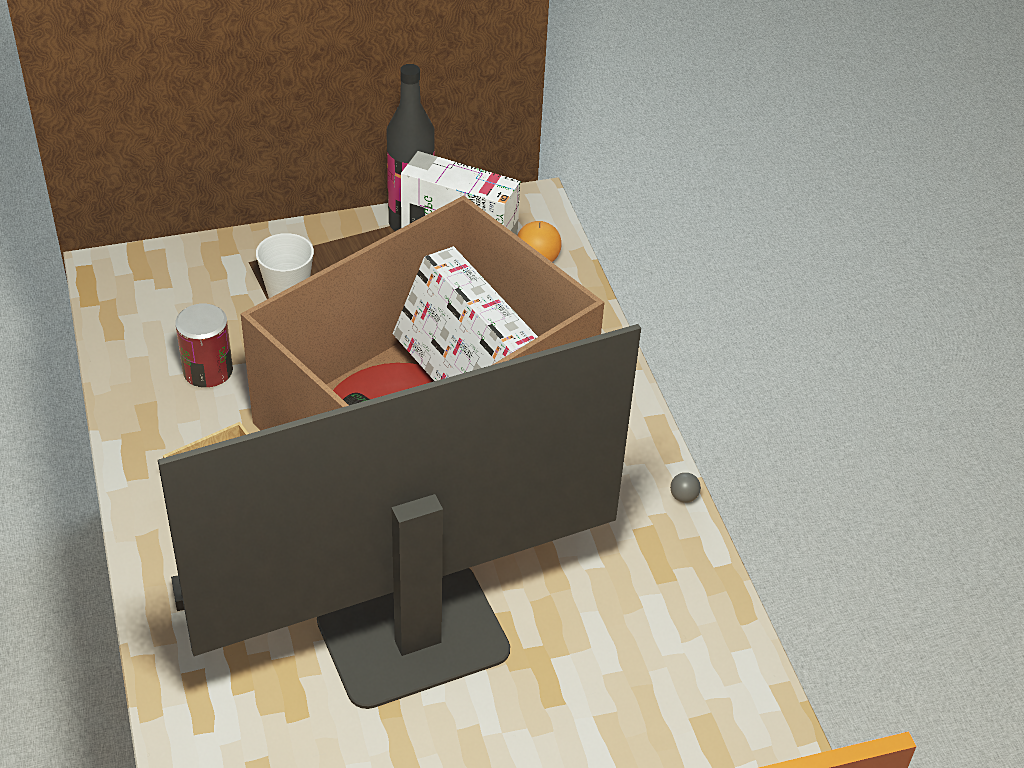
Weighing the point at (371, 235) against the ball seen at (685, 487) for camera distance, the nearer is the ball seen at (685, 487).
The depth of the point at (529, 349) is 219 centimetres.
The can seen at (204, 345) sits 234 centimetres from the camera.
